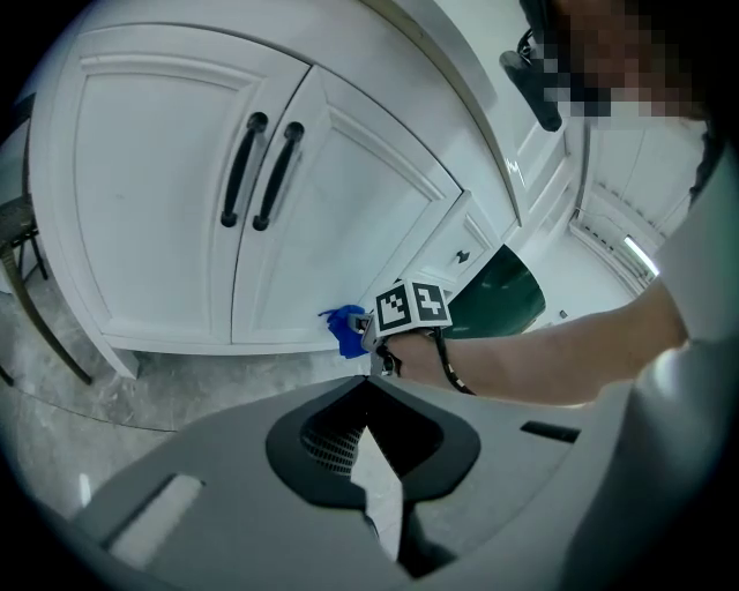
Prompt: Of the spot at 327,268 and the cloth, which lies nearer to the camera? Format: JSON
Response: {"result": "spot at 327,268"}

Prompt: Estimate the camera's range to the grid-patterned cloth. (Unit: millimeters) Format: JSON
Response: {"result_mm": null}

